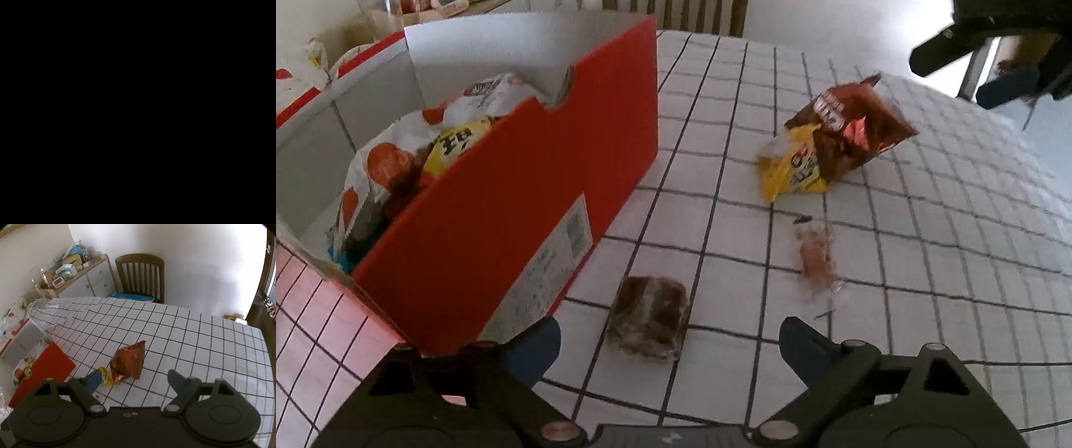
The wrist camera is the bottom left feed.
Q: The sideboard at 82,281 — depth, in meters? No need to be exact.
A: About 0.77 meters from the camera.
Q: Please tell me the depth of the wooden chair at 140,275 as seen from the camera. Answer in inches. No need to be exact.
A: Estimated at 37 inches.
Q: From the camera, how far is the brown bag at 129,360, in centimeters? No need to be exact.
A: Roughly 23 centimeters from the viewpoint.
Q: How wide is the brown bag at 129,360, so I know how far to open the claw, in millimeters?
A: About 72 millimeters, judging by the image.
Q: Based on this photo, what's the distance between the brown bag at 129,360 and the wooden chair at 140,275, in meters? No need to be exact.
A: Approximately 0.91 meters.
